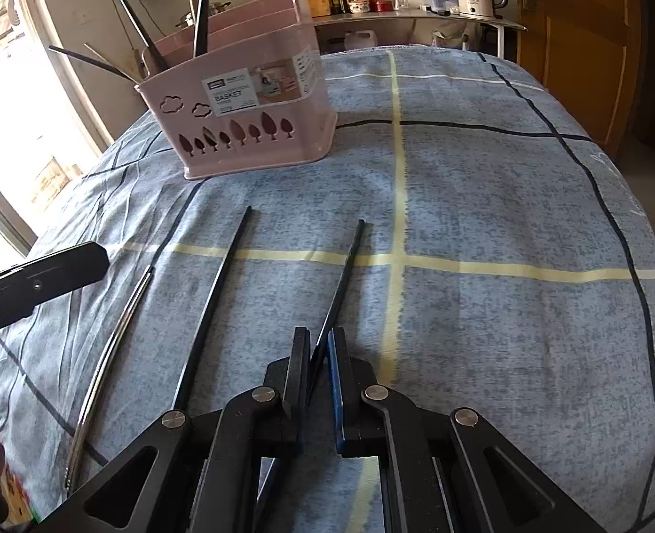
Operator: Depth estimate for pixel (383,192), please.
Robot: About 17.8cm.
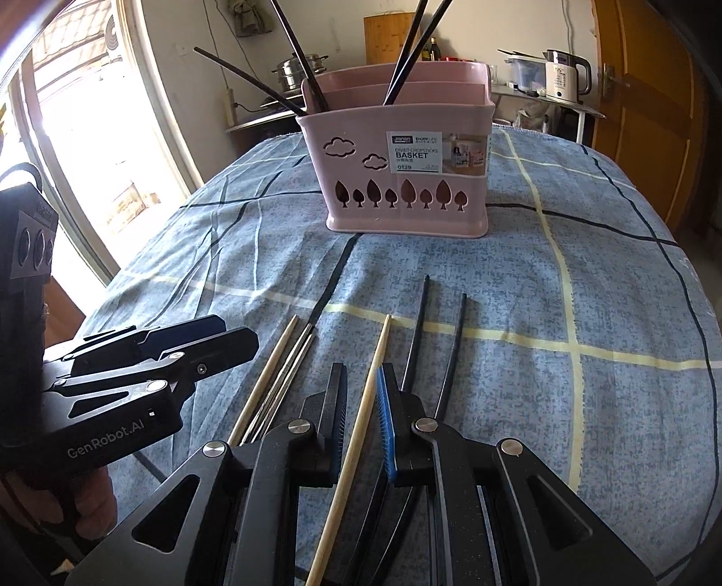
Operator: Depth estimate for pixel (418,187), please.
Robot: About 19.7cm.
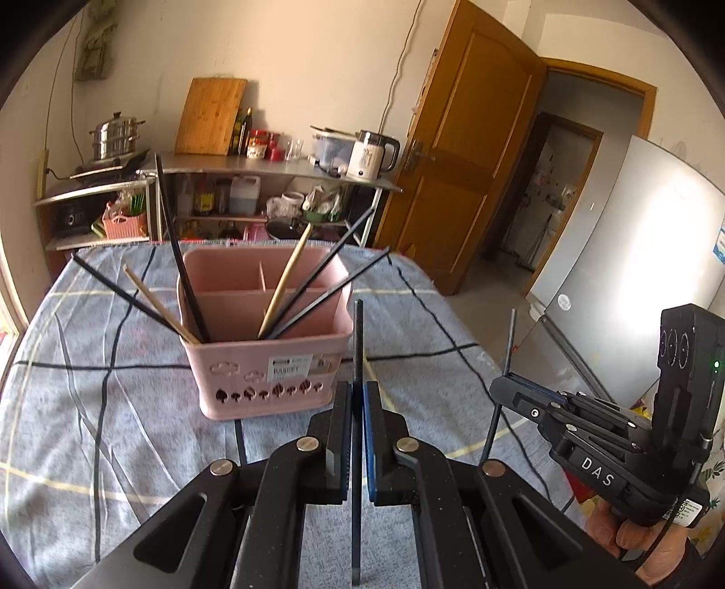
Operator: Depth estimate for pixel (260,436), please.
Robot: About 24.4cm.
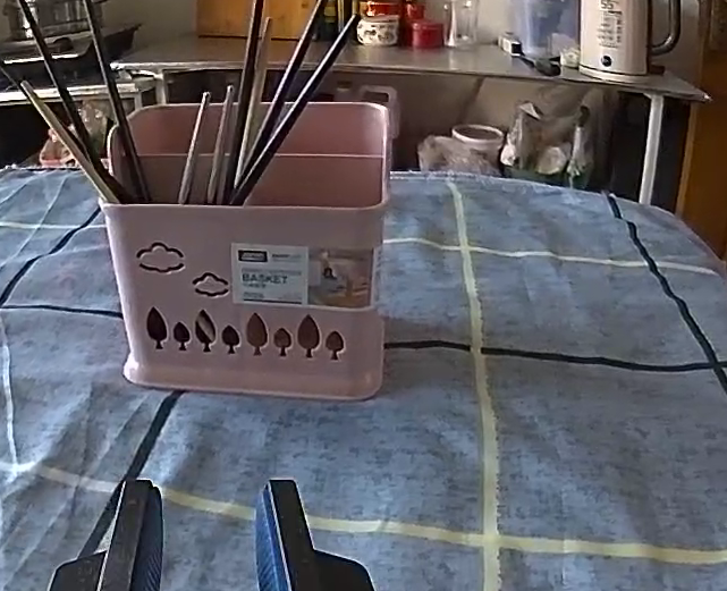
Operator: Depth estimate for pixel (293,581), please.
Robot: About 9.0cm.
